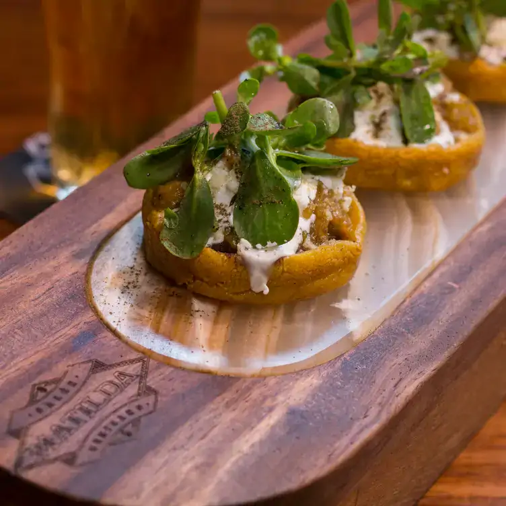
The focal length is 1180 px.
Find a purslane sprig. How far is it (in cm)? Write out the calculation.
Position in the image: (255, 169)
Edges: (164, 213), (338, 124)
Apparent span = sqrt((338 - 164)^2 + (213 - 124)^2) = 195 px
True span: about 5.8 cm
Distance from the camera = focal length * true span / apparent span = 1180 * 5.8 / 195 = 35.1 cm
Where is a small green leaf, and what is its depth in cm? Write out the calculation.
Position in the image: (264, 204)
Edges: (258, 150), (269, 241)
Apparent span = sqrt((269 - 258)^2 + (241 - 150)^2) = 92 px
True span: about 2.7 cm
Distance from the camera = focal length * true span / apparent span = 1180 * 2.7 / 92 = 34.6 cm
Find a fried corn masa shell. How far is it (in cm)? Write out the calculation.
Position in the image: (235, 274)
Edges: (148, 260), (356, 268)
Apparent span = sqrt((356 - 148)^2 + (268 - 260)^2) = 208 px
True span: about 6.2 cm
Distance from the camera = focal length * true span / apparent span = 1180 * 6.2 / 208 = 35.2 cm
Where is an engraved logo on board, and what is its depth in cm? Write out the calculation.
Position in the image: (82, 412)
Edges: (19, 446), (147, 377)
Apparent span = sqrt((147 - 19)^2 + (446 - 377)^2) = 145 px
True span: about 3.9 cm
Distance from the camera = focal length * true span / apparent span = 1180 * 3.9 / 145 = 31.7 cm
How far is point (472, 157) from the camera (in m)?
0.409
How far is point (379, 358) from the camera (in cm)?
34.0
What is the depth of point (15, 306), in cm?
34.4
